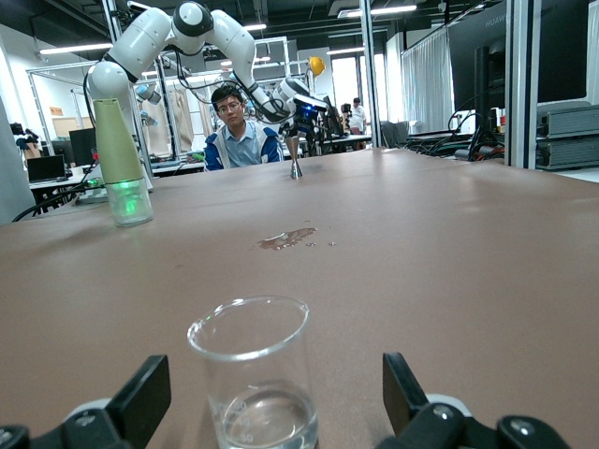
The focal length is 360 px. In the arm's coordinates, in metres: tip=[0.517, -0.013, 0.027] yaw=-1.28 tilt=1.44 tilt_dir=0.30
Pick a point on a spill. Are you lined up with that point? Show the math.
Spill: pixel (287, 238)
Where the gripper would land if it went straight down: (286, 419)
Gap right in the image ≈ -0.006 m
Gap up in the image ≈ 0.314 m
Image right, in the arm's axes = (cos(yaw), sin(yaw)) = (cos(-1.28), sin(-1.28)) = (0.287, -0.958)
Image up, in the arm's axes = (-sin(yaw), cos(yaw)) = (0.958, 0.287)
Move = gap right × image right + gap up × image up = -0.006 × (0.287, -0.958) + 0.314 × (0.958, 0.287) = (0.299, 0.096) m
Goal = tip + move = (0.517, -0.013) + (0.299, 0.096) = (0.816, 0.083) m
Distance to move = √(0.299² + 0.096²) = 0.314 m
Lined up (within 0.02 m)? 0.314 ≥ 0.02, so no
